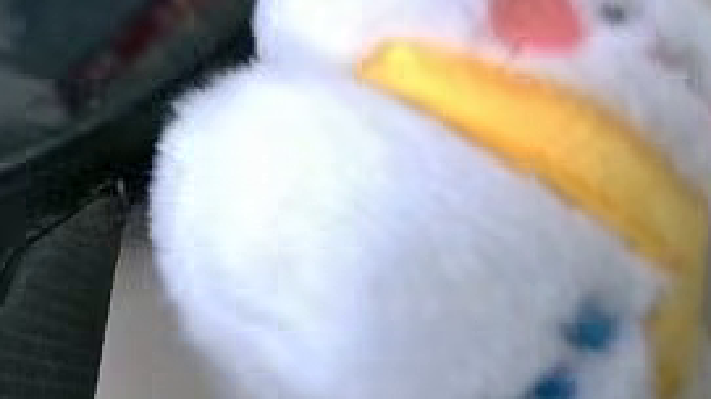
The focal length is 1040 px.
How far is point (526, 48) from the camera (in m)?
0.088
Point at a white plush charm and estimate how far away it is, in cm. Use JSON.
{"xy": [442, 200], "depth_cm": 7.8}
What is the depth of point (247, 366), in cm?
7.9
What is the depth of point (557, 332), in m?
0.080
